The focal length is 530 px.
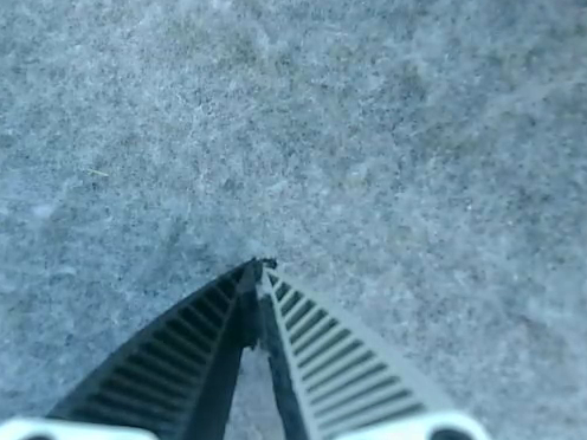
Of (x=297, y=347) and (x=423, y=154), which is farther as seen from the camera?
(x=423, y=154)

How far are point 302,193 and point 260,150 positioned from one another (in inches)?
0.61

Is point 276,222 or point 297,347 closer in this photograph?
point 297,347

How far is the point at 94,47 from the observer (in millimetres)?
142

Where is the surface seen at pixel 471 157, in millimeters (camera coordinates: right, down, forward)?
(44, -15, 134)

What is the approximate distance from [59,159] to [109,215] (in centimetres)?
2.1

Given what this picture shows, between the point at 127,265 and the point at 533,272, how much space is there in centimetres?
10.1

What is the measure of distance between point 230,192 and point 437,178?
52 mm

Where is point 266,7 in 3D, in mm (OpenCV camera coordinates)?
(-7, -56, 140)

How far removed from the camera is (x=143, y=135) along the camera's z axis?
0.458 ft

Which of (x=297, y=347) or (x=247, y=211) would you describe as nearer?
(x=297, y=347)

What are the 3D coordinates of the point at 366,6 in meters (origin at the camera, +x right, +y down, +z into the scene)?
(0.019, -0.056, 0.138)

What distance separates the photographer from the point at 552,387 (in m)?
0.130

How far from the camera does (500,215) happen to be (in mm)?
133

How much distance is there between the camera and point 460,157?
134 millimetres

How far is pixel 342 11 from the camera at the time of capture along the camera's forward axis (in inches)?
5.45

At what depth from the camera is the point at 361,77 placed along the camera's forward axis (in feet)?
0.450

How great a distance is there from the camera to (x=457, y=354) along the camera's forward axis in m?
0.132

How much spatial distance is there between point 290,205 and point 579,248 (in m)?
0.070

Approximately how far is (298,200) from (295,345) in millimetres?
47

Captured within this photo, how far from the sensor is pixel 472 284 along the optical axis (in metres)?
0.132
